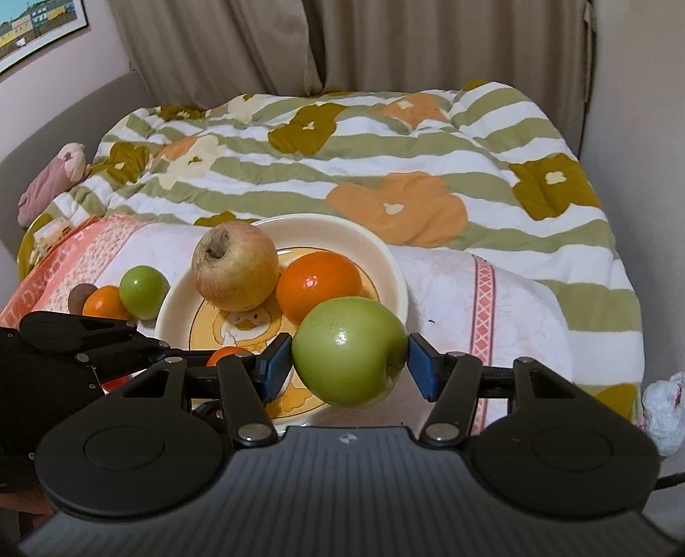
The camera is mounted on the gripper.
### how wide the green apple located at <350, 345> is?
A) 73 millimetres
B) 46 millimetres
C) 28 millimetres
B

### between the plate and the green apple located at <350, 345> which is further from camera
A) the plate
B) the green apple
A

